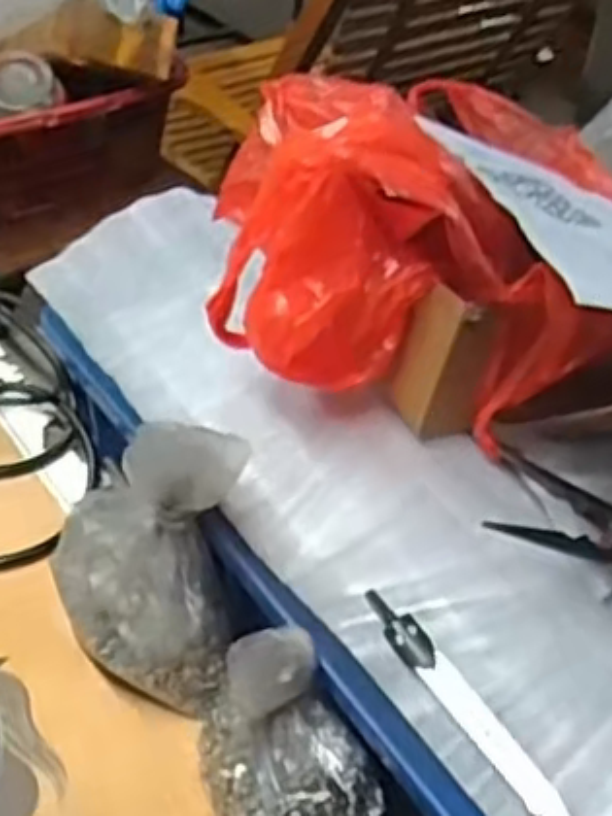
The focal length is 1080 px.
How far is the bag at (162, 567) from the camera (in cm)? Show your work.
Opposite edges: (168, 420), (136, 691)
True size ≈ 12.3 cm
Size in the image = √((168 - 136)² + (691 - 420)²) = 273 px
Distance = focal length · true size / size in the image = 1080 · 12.3 / 273 = 48.7 cm
